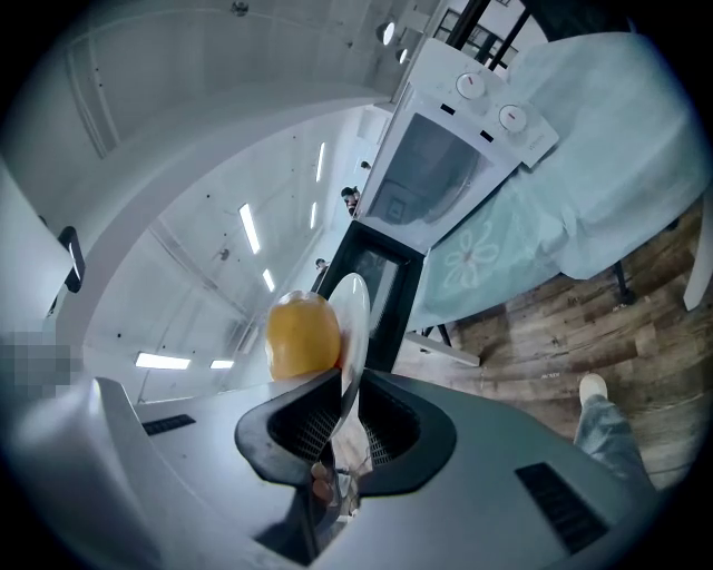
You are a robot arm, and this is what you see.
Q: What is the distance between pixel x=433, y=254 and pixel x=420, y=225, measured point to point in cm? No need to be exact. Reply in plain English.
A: In the real scene, pixel x=433, y=254 and pixel x=420, y=225 are separated by 9cm, point to point.
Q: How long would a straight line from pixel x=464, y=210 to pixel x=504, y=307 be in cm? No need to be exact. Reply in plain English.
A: Between pixel x=464, y=210 and pixel x=504, y=307, the distance is 86cm.
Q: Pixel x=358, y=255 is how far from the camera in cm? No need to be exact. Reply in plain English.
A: Pixel x=358, y=255 is at a depth of 42cm.
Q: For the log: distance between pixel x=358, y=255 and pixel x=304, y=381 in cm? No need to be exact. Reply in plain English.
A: From pixel x=358, y=255 to pixel x=304, y=381 it is 37cm.
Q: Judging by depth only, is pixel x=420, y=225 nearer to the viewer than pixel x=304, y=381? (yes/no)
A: No
